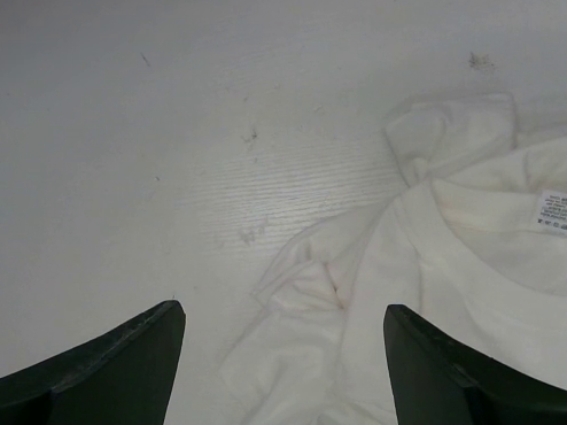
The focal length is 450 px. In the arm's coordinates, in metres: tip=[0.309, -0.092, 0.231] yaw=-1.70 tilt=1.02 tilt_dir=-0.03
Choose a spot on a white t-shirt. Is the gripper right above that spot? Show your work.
White t-shirt: at (566, 304)
Where the gripper would land: (329, 316)
Error right in the picture ≈ 0.151 m
Error up in the picture ≈ 0.007 m
Picture right, in the arm's axes = (cos(yaw), sin(yaw)) = (cos(-1.70), sin(-1.70)) = (-0.129, -0.992)
Picture up, in the arm's axes = (-sin(yaw), cos(yaw)) = (0.992, -0.129)
Move = error right × picture right + error up × picture up = 0.151 × (-0.129, -0.992) + 0.007 × (0.992, -0.129) = (-0.013, -0.151) m
New position = tip + move = (0.309, -0.092) + (-0.013, -0.151) = (0.296, -0.243) m
Length of the move = √((-0.013)² + (-0.151)²) = 0.152 m
Lined up (within 0.02 m)? 0.152 ≥ 0.02, so no
